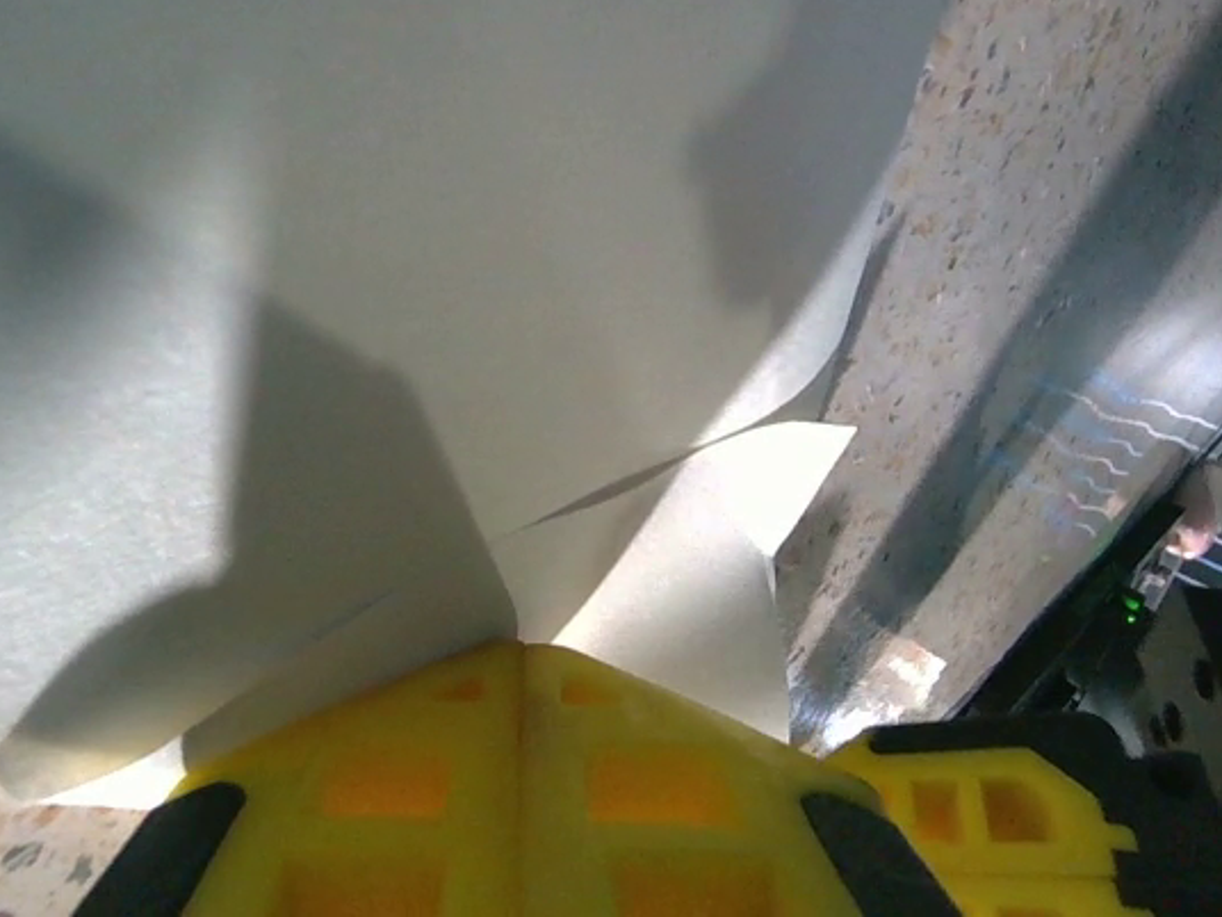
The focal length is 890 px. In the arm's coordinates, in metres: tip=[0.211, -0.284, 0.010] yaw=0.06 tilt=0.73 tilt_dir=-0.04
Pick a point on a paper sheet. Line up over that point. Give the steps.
Paper sheet: at (235, 169)
Spot straight below the gripper: (510, 687)
Offset right in the picture ≈ -0.021 m
Offset up in the picture ≈ 0.061 m
Picture right, in the arm's axes = (cos(yaw), sin(yaw)) = (cos(0.06), sin(0.06)) = (0.998, 0.060)
Picture up, in the arm's axes = (-sin(yaw), cos(yaw)) = (-0.060, 0.998)
Move = offset right * picture right + offset up * picture up = -0.021 * (0.998, 0.060) + 0.061 * (-0.060, 0.998) = (-0.025, 0.060) m
Goal = tip + move = (0.211, -0.284) + (-0.025, 0.060) = (0.186, -0.224) m
Length of the move = sqrt((-0.025)^2 + 0.060^2) = 0.065 m
Lined up already (within 0.02 m)? 0.065 >= 0.02, so no
